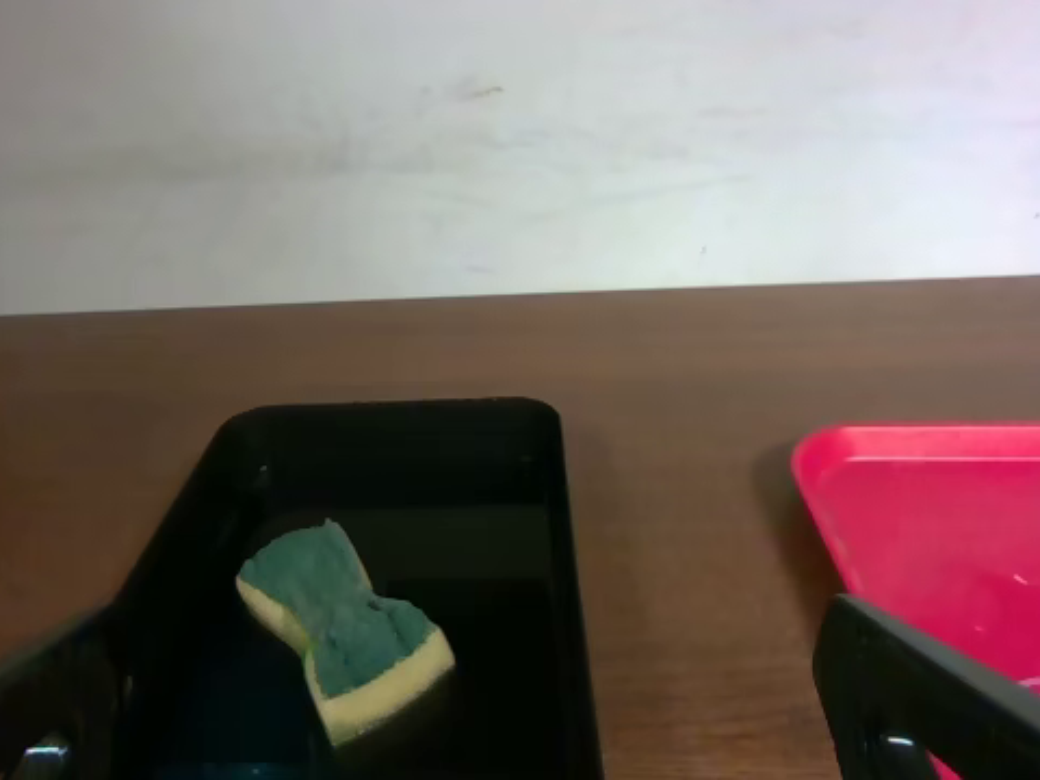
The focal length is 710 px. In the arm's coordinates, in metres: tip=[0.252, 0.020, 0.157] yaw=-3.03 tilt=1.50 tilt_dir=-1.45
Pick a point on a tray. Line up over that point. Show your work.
Tray: pixel (991, 523)
Spot straight below the gripper: below the image
Gap right in the image ≈ 0.242 m
Gap up in the image ≈ 0.199 m
Image right, in the arm's axes = (cos(yaw), sin(yaw)) = (cos(-3.03), sin(-3.03)) = (-0.994, -0.111)
Image up, in the arm's axes = (-sin(yaw), cos(yaw)) = (0.111, -0.994)
Move = gap right * image right + gap up * image up = 0.242 * (-0.994, -0.111) + 0.199 * (0.111, -0.994) = (-0.218, -0.225) m
Goal = tip + move = (0.252, 0.020) + (-0.218, -0.225) = (0.034, -0.205) m
Length of the move = sqrt((-0.218)^2 + (-0.225)^2) = 0.313 m
Lined up before the move (within 0.02 m)? 0.313 >= 0.02, so no
